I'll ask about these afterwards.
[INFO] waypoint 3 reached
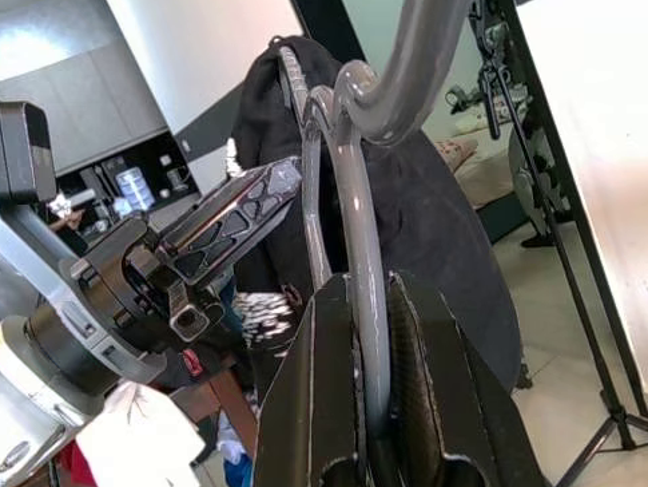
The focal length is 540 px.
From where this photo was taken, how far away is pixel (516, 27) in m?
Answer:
0.976 m
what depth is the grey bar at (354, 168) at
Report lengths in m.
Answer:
0.089 m
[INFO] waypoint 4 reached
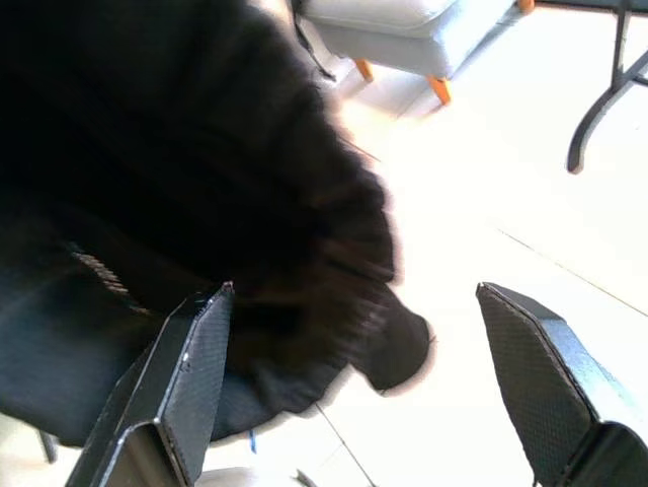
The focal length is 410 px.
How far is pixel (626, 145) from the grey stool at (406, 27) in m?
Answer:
0.530 m
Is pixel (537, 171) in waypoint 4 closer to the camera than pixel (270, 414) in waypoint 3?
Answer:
nope
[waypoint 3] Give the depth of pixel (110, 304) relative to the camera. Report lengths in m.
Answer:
0.201 m
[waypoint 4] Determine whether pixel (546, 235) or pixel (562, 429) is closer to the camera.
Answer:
pixel (562, 429)
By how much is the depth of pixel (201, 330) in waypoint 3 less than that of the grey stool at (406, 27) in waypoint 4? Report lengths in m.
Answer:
0.678 m
